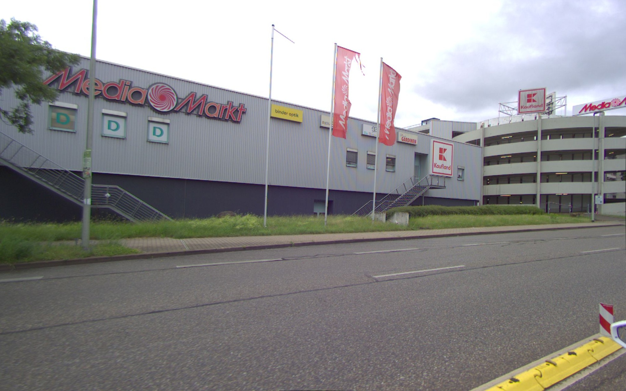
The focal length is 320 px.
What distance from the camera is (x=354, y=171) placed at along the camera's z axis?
31.9 meters

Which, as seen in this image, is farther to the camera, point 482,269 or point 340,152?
point 340,152

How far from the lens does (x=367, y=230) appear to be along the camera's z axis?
55.7 feet

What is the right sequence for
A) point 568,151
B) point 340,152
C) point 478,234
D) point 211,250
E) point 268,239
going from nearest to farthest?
point 211,250
point 268,239
point 478,234
point 340,152
point 568,151

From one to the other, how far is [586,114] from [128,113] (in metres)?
54.4

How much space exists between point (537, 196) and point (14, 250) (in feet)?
190

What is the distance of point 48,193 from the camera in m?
19.5

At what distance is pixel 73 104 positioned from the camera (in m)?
19.9

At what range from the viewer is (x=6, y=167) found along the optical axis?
1845cm

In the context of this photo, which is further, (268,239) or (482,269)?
(268,239)

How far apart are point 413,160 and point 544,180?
69.8ft

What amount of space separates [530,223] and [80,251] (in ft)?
88.4

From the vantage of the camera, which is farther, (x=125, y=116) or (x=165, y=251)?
(x=125, y=116)

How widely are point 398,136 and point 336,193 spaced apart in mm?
10050

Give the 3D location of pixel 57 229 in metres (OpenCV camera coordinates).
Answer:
(-9.61, 1.15, 11.96)

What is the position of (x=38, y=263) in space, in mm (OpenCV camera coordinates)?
(-6965, 1597, 8087)

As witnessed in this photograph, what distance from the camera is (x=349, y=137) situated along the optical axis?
31531mm

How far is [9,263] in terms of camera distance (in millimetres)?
7805

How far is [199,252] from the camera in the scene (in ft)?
34.2

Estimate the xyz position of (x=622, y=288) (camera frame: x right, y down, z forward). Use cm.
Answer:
(548, 156, 573)

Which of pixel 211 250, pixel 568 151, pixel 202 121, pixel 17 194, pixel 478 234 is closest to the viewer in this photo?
pixel 211 250

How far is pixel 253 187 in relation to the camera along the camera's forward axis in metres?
26.6

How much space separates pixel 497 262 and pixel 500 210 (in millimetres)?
26617
